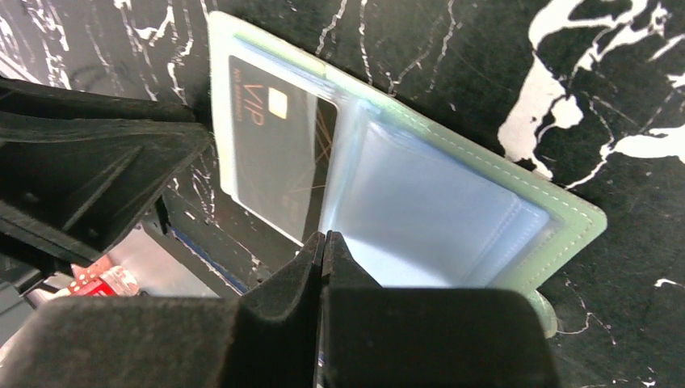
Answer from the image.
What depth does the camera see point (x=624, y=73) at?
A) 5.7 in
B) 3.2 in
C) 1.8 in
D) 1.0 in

B

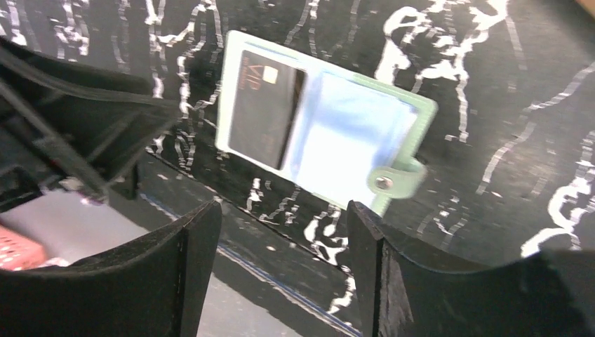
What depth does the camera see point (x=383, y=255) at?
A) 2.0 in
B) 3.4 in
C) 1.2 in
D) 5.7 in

B

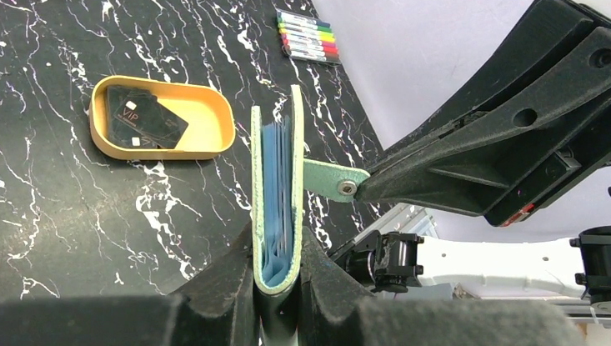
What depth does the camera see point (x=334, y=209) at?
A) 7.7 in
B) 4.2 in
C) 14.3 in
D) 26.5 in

D

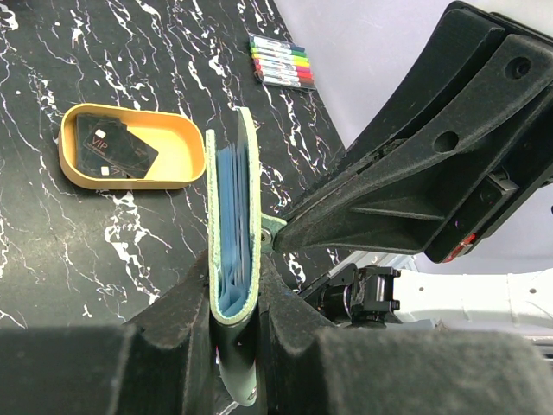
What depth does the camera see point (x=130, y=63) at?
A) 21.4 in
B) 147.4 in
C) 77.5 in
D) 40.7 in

A

